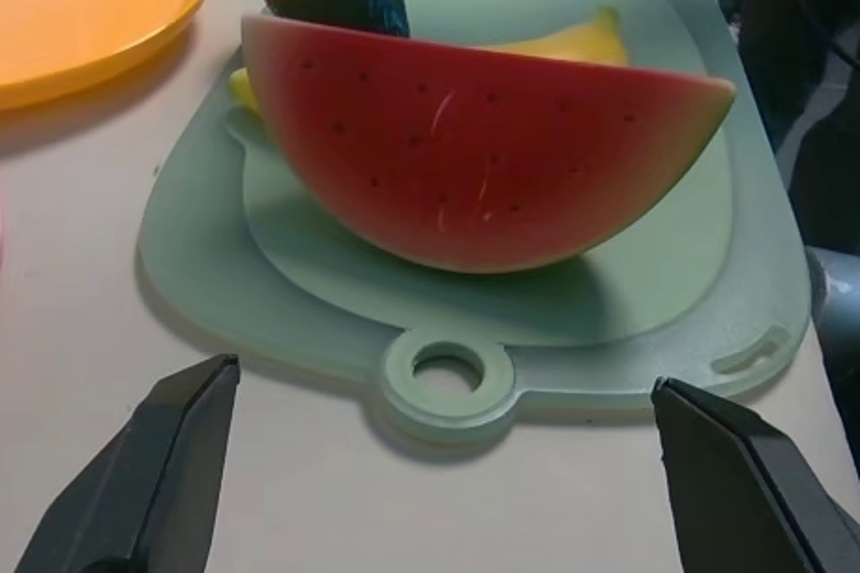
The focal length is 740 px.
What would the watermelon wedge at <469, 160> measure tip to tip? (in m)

My estimate is 0.12 m.

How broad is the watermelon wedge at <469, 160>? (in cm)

Best guess: 6 cm.

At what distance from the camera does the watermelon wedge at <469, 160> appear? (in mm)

204 mm from the camera.

